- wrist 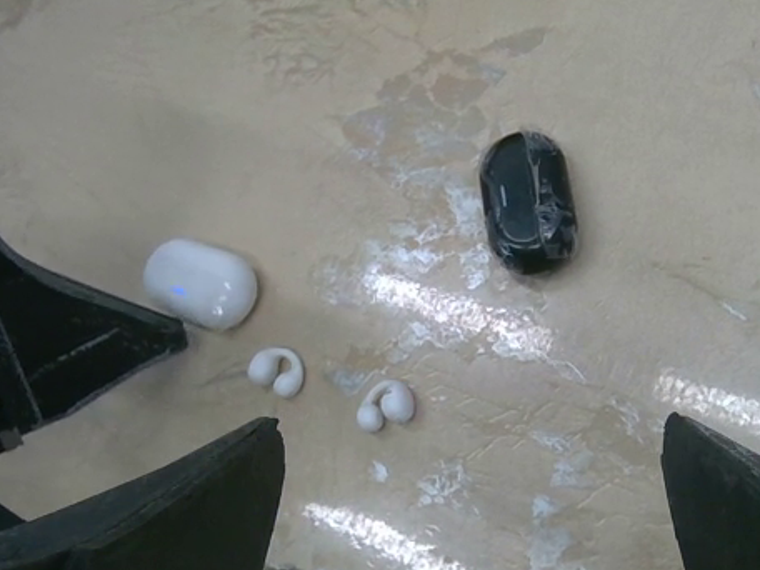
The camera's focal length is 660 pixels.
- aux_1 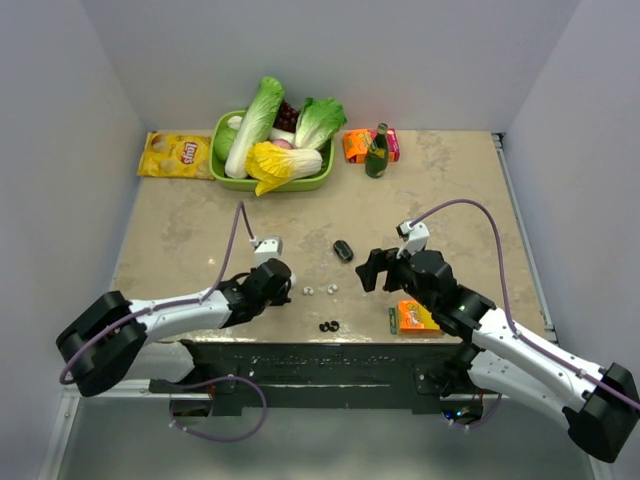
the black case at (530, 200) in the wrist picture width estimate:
3.8 cm
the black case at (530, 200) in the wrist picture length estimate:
6.3 cm
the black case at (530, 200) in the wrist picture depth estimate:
27.7 cm
